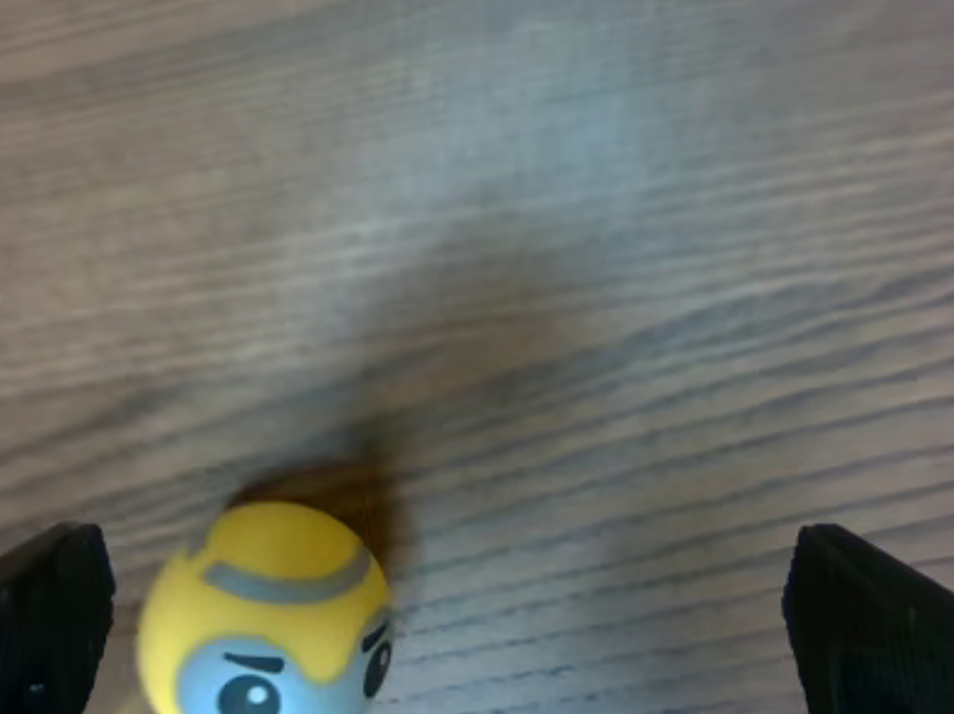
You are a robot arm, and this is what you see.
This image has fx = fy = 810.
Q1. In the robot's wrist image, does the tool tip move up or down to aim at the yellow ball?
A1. down

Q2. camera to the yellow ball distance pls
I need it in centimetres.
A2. 16.3

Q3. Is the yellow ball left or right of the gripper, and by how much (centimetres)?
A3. left 3.5

